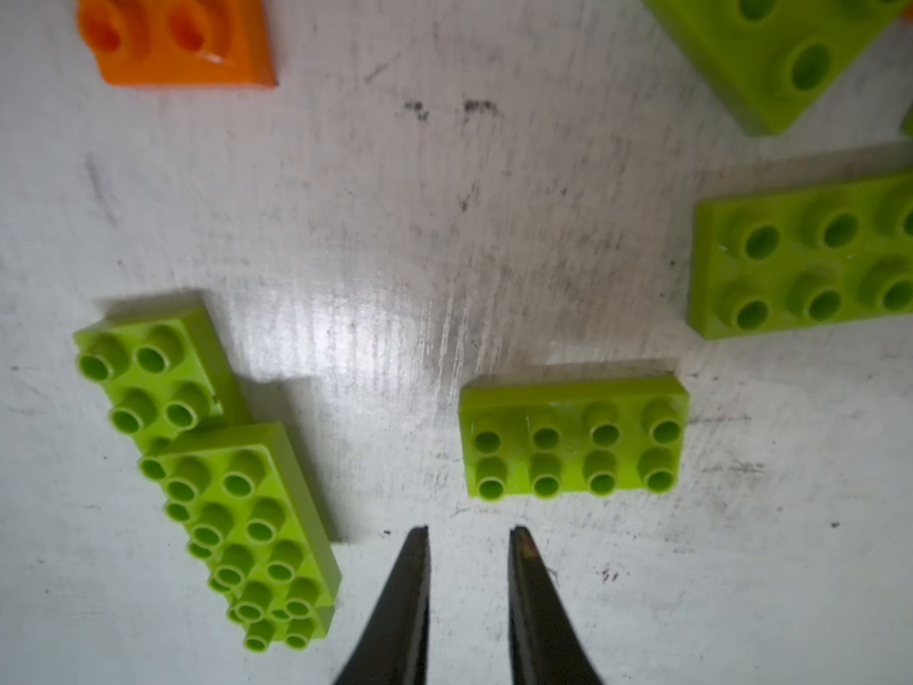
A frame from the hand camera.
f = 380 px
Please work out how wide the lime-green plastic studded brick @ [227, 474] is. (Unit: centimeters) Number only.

4.0

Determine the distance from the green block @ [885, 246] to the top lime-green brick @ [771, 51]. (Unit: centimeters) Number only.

5.1

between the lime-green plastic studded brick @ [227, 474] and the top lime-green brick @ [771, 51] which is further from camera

lime-green plastic studded brick

